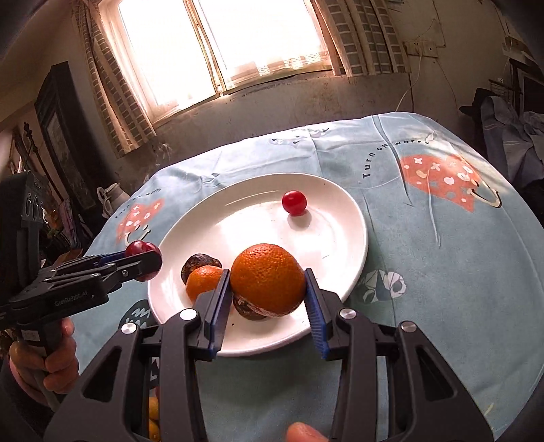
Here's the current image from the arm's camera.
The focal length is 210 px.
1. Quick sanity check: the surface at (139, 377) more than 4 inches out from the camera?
no
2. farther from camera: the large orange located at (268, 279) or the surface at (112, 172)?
The surface at (112, 172) is further away.
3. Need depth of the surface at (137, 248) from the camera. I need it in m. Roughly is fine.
The surface at (137, 248) sits about 0.17 metres away.
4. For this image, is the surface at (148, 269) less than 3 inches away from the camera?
no
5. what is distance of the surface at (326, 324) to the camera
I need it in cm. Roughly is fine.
Depth: 7 centimetres.
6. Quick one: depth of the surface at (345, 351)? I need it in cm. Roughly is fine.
6 centimetres, roughly.
